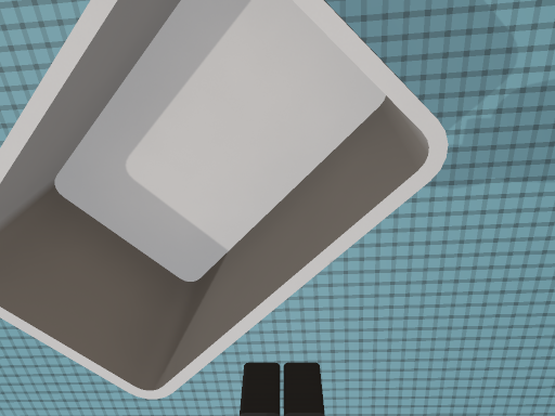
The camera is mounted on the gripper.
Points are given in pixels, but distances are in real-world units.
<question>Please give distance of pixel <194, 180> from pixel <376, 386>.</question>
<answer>20.1 centimeters.</answer>
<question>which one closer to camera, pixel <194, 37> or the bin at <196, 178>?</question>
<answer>Pixel <194, 37>.</answer>
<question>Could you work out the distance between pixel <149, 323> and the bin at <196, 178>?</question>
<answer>8.2 centimeters.</answer>
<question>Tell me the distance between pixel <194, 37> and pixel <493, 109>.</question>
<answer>15.1 centimeters.</answer>
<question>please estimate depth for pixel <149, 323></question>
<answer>23.1 centimeters.</answer>
